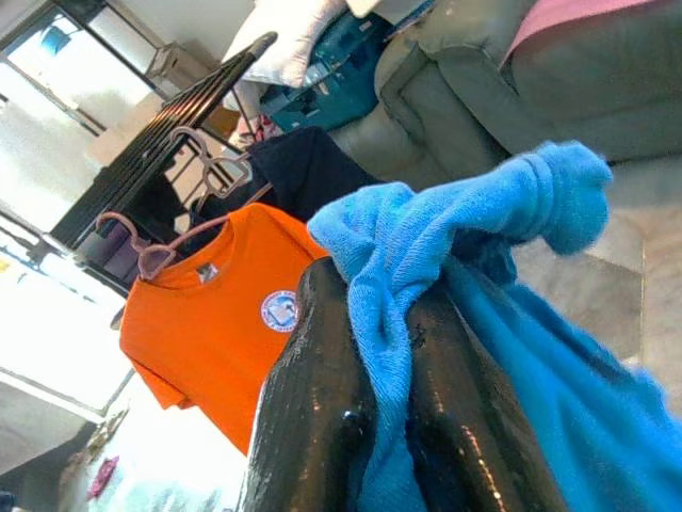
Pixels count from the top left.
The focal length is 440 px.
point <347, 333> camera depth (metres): 0.066
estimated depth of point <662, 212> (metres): 0.890
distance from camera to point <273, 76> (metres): 1.285
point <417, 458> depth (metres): 0.061
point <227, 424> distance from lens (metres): 0.761
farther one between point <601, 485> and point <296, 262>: point <296, 262>
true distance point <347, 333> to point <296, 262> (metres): 0.589
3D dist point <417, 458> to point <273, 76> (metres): 1.365
